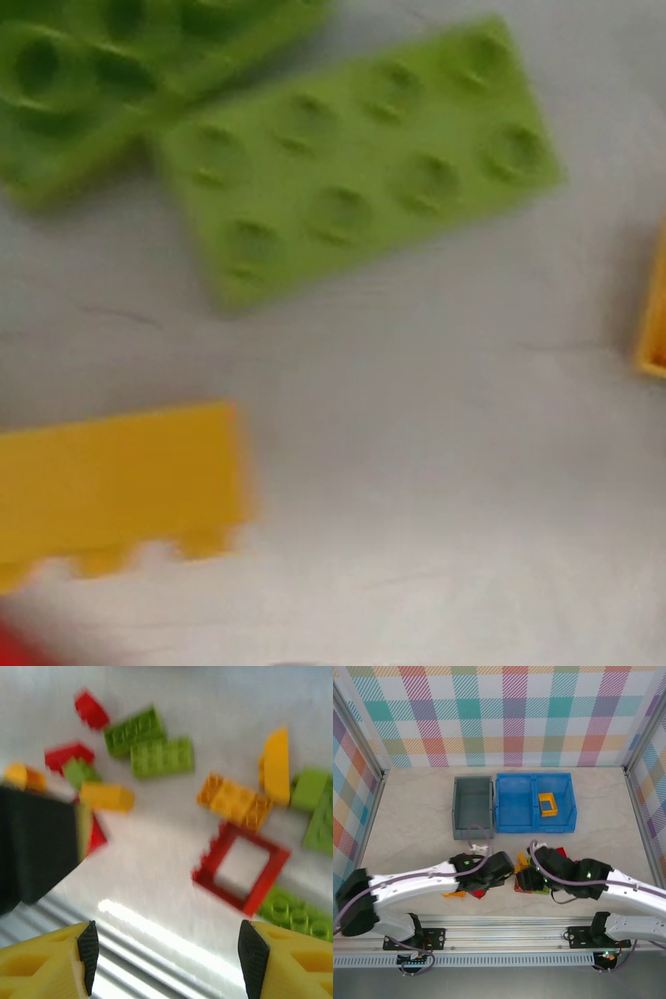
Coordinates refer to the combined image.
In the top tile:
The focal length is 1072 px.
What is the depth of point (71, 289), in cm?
18.6
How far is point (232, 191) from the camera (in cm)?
17.4
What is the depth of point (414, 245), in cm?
20.0
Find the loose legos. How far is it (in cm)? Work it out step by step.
Pixel: (360, 164)
Edges: (189, 221), (530, 93)
Size in the image = sqrt((530 - 189)^2 + (221 - 93)^2) = 364 px
True size ≈ 6.2 cm
Depth = focal length * true size / size in the image = 1072 * 6.2 / 364 = 18.3 cm
